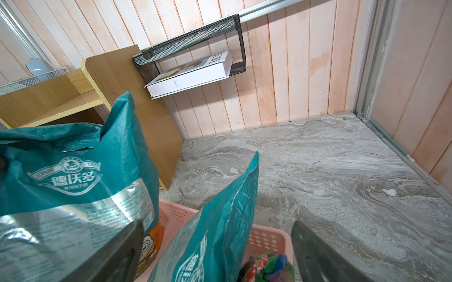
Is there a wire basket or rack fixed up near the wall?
Yes, there is.
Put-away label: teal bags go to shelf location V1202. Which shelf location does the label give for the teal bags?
The label gives shelf location V1202.
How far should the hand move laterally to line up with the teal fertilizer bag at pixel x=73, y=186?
16.5 centimeters left
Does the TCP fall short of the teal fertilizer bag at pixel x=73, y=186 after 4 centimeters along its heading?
Yes
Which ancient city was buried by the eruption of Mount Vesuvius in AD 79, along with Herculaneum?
Pompeii was buried by that eruption.
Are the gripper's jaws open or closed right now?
The gripper's jaws are open.
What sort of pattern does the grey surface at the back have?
Wavy, marble-like streaks
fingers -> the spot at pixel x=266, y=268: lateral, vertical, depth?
5.1 centimeters right; 10.1 centimeters down; 3.0 centimeters forward
